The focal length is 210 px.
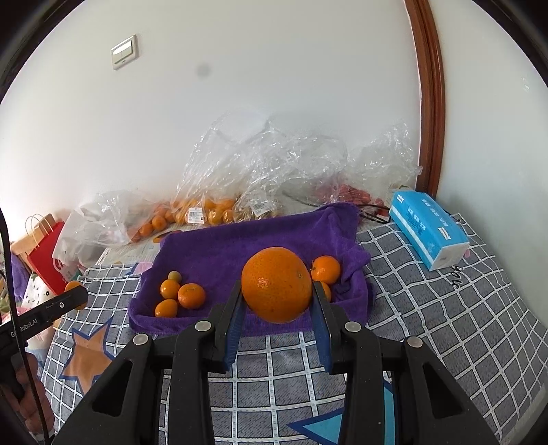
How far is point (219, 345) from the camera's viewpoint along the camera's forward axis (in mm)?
67

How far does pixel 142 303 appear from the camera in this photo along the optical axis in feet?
0.844

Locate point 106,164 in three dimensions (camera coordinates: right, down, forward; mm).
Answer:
(-532, -211, 461)

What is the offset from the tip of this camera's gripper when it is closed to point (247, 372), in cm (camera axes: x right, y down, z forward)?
(-3.8, 12.6, 7.5)

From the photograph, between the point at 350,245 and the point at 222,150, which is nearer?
the point at 350,245

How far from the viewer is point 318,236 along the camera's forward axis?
36.8 centimetres

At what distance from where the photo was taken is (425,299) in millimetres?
227

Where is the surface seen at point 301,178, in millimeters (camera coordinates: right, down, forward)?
(42, -101, 385)

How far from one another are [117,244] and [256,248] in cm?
39.6

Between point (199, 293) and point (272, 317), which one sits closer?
point (272, 317)

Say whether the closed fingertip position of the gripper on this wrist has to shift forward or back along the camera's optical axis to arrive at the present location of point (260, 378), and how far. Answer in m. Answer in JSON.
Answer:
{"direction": "forward", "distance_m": 0.068}

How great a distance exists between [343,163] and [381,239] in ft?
0.494

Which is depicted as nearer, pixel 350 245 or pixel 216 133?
pixel 350 245

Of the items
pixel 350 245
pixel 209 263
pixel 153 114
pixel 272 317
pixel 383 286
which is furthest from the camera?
pixel 153 114

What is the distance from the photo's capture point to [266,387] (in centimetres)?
18.7

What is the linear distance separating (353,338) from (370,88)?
55.7 centimetres

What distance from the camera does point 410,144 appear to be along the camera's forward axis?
38.8 cm

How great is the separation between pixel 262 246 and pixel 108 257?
1.398ft

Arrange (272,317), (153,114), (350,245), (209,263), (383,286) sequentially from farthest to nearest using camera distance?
1. (153,114)
2. (209,263)
3. (350,245)
4. (383,286)
5. (272,317)

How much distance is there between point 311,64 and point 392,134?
24.8 centimetres

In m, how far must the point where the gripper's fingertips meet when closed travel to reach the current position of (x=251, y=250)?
0.250

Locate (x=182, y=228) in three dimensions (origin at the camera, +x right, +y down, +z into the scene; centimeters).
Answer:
(-23.7, -1.2, 48.1)

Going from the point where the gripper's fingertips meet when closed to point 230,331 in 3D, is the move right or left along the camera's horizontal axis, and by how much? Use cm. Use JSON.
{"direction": "left", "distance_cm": 2.0}

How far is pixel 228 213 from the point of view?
1.507 ft

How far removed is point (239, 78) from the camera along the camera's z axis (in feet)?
1.259

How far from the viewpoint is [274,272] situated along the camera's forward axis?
0.099 m

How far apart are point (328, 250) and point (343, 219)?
0.077 meters
